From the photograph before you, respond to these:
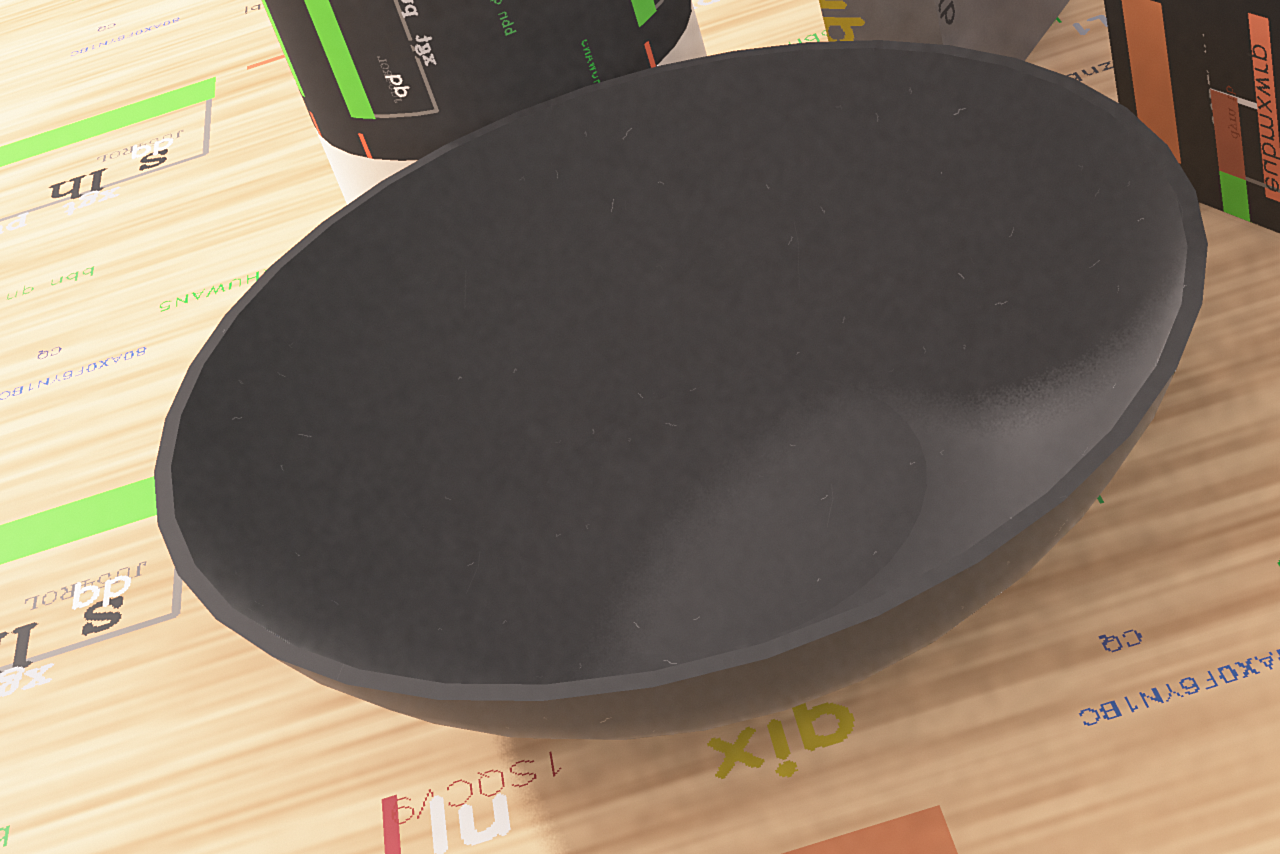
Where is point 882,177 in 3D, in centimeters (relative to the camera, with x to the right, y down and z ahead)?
(4.7, -4.8, 38.1)

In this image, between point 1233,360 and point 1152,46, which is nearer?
point 1233,360

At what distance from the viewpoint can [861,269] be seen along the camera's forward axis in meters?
0.381

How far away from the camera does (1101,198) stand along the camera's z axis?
0.339m

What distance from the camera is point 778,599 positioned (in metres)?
0.328

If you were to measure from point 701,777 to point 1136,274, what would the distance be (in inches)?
4.25

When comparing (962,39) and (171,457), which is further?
(962,39)

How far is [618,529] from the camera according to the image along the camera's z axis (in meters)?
0.354

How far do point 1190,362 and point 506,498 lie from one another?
0.127m

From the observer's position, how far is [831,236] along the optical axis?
0.386m

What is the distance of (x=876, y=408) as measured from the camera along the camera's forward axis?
0.361 m

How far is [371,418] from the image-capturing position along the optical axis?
0.373 metres

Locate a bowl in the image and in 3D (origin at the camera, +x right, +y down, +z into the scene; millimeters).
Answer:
[686, 388], at (9, -7, 382)

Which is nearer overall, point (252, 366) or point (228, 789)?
point (228, 789)

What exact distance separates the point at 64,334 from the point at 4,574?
9.1 centimetres

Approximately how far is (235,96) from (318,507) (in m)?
0.240

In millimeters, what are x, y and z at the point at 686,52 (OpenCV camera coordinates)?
(10, -80, 423)

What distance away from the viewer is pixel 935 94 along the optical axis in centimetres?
37.2
